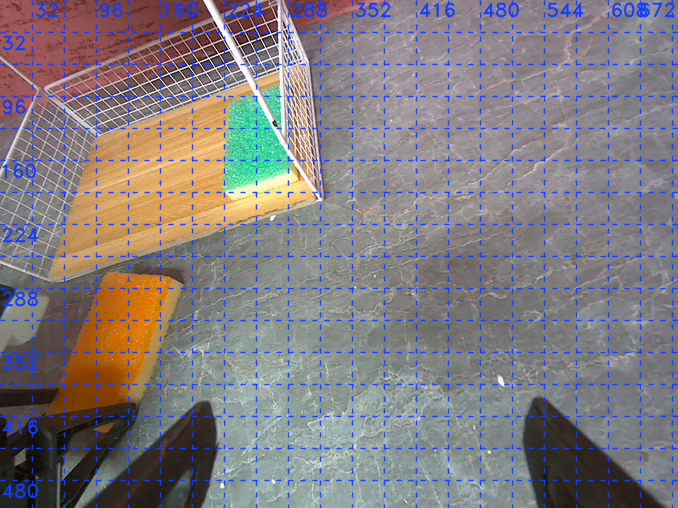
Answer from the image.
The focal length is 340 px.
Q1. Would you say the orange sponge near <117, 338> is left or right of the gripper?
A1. left

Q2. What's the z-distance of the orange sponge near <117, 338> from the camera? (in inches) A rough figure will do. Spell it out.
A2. eleven inches

